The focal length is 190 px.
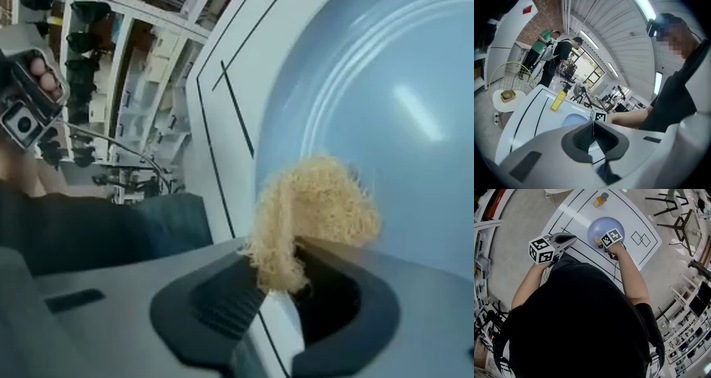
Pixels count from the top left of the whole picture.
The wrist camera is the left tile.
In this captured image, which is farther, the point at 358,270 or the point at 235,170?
the point at 235,170

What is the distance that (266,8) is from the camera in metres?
0.161

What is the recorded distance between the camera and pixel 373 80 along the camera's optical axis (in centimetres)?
8.0

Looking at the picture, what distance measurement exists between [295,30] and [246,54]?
80mm

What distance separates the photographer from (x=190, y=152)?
8.371 ft

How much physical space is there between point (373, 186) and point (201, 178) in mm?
243

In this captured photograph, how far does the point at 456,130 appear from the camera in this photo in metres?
0.051

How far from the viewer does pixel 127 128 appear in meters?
2.069

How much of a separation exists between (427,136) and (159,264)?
0.448ft

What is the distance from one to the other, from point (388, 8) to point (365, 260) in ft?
0.451

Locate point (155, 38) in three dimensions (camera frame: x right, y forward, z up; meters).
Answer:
(-0.735, 1.250, 1.168)

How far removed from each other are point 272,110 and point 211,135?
0.546 ft

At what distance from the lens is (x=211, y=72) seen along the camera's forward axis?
27.3 centimetres

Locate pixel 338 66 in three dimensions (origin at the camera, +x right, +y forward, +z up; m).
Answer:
(0.062, 0.092, 0.075)

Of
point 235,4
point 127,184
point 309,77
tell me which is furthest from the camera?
point 127,184

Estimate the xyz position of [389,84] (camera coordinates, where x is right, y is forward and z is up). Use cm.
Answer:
(8.3, 7.3, 5.5)

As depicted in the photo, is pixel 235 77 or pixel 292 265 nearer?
pixel 292 265

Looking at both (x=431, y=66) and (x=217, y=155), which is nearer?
(x=431, y=66)

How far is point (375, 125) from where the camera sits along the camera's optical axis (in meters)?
0.085

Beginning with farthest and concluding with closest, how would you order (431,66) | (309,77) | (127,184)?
(127,184) > (309,77) > (431,66)

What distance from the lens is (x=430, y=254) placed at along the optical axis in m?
0.069

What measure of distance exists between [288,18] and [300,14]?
15 millimetres

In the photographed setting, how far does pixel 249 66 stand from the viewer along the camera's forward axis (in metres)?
0.192
